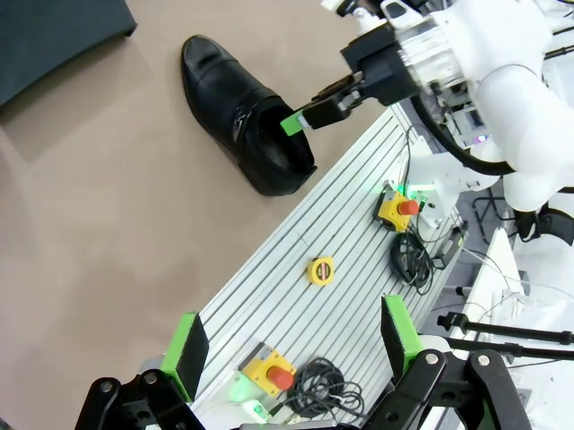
The Euclidean distance from the yellow tape measure at (320,269) to the spot at (376,346) measures 12.0 inches.
In this photo, of the yellow tape measure at (320,269) and the spot at (114,255), the one closer to the camera is the spot at (114,255).
From the lens, the spot at (117,296) is about 14.7 inches away.
The spot at (541,265) has a depth from the camera of 97.1 inches.
The camera is separated from the spot at (330,299) by 28.7 inches.
Along the viewing axis, the spot at (376,346) lies beyond the spot at (45,229) by 19.0 inches.
